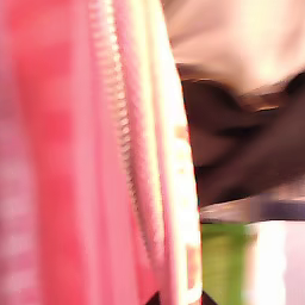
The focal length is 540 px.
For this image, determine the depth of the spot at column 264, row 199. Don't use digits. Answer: nineteen inches
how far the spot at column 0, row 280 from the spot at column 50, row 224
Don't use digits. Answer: two inches
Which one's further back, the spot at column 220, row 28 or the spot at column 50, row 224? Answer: the spot at column 220, row 28
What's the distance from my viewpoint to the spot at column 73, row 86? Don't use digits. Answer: seven inches
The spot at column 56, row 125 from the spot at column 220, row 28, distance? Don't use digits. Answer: nine inches
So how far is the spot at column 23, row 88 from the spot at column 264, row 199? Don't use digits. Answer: twelve inches
